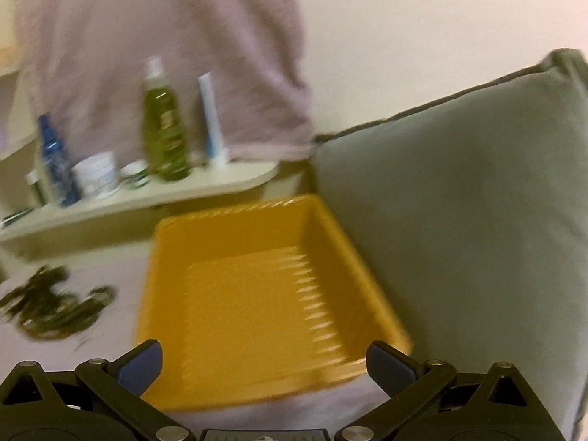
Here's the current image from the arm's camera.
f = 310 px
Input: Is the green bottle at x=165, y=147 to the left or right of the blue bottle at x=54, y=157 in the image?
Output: Right.
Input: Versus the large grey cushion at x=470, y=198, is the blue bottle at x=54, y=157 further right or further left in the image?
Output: Left.
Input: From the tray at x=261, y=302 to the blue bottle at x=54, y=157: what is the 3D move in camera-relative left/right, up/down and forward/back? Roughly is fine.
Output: Left: 30 centimeters / up: 20 centimeters / forward: 1 centimeter.
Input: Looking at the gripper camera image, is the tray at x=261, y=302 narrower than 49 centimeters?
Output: Yep.
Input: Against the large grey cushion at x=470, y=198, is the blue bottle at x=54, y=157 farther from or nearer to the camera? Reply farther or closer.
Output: Farther.
